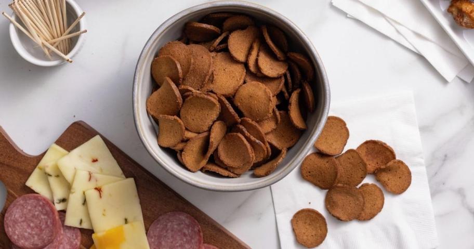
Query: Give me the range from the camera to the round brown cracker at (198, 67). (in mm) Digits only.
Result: 573
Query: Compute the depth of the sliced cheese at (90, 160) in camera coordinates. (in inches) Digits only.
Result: 25.1
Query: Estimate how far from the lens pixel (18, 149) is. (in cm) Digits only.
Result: 64.4
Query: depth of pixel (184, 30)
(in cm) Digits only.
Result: 58.7
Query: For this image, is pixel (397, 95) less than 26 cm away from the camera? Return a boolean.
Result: false
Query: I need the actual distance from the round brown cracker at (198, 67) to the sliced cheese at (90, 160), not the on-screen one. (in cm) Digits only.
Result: 14.0
